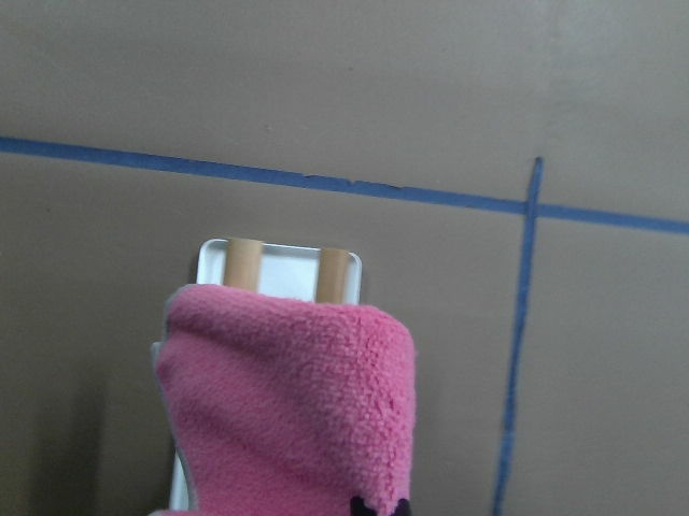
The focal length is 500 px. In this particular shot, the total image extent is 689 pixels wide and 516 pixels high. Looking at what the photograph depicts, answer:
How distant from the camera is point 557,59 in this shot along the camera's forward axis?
0.373 meters

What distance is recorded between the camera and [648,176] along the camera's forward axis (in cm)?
38.2

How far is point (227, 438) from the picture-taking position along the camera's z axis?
17.6 centimetres

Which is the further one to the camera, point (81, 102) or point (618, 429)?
point (618, 429)

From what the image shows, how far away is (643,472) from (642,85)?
29.6cm

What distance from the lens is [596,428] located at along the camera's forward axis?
14.77 inches

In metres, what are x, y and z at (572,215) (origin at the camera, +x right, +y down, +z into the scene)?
(0.169, -0.034, 0.373)

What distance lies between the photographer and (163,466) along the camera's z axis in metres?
0.333

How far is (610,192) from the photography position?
14.86 inches

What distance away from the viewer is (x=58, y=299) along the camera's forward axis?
0.326 metres

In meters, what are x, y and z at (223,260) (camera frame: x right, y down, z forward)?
(-0.082, 0.000, 0.338)

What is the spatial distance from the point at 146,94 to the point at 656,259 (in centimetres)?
38.9

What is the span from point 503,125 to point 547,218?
7.6cm

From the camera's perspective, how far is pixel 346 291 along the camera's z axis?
0.350 m

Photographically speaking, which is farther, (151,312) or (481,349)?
(481,349)

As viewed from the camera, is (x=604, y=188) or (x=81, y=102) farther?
(x=604, y=188)

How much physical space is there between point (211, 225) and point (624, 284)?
0.308m

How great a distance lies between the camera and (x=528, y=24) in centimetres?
37.0

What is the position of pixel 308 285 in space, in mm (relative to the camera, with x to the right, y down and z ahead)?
(-25, 17, 346)

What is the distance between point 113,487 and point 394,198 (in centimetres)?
27.1

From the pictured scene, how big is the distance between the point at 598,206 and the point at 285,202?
233 mm
